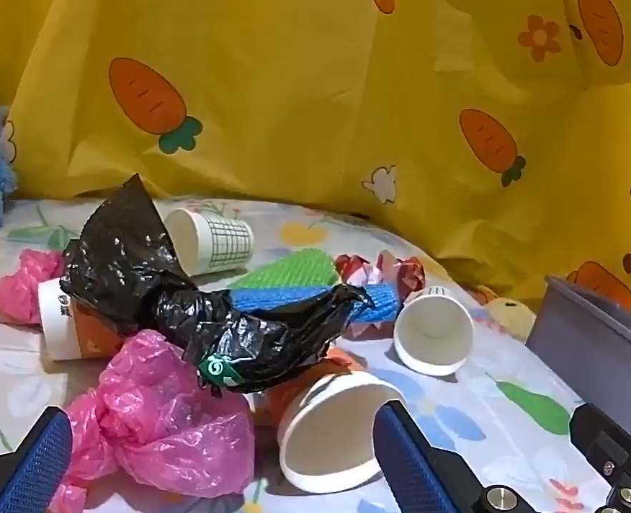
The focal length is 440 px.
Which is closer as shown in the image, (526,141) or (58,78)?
(58,78)

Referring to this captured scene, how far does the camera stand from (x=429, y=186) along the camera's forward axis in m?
0.707

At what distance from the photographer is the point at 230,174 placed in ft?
2.041

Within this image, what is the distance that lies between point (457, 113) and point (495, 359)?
446 mm

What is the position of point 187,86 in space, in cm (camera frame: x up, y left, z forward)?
(24.5, 17.0, 57.1)

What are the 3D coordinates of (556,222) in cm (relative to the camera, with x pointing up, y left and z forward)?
(7.4, -46.8, 75.2)

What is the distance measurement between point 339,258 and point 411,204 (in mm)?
306

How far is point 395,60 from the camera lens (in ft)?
1.871

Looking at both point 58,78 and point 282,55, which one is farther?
point 282,55

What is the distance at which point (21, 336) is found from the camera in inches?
10.26

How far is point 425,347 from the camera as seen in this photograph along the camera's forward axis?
0.367m

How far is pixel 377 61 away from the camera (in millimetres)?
533

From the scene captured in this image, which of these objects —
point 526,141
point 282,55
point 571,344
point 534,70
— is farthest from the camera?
point 526,141

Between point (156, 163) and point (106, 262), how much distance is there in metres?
0.439

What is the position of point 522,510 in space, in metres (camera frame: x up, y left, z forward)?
(-0.047, -0.044, 0.069)

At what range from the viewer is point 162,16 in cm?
51.4

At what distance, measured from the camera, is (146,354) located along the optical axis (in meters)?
0.180

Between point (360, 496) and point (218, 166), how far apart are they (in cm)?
50.7

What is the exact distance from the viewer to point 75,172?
1.562 feet

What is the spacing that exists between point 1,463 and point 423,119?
70.2cm

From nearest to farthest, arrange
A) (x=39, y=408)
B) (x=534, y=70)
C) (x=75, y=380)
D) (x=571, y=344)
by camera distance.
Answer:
1. (x=39, y=408)
2. (x=75, y=380)
3. (x=571, y=344)
4. (x=534, y=70)

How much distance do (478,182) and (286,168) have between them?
0.360 meters

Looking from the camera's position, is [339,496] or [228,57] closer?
[339,496]
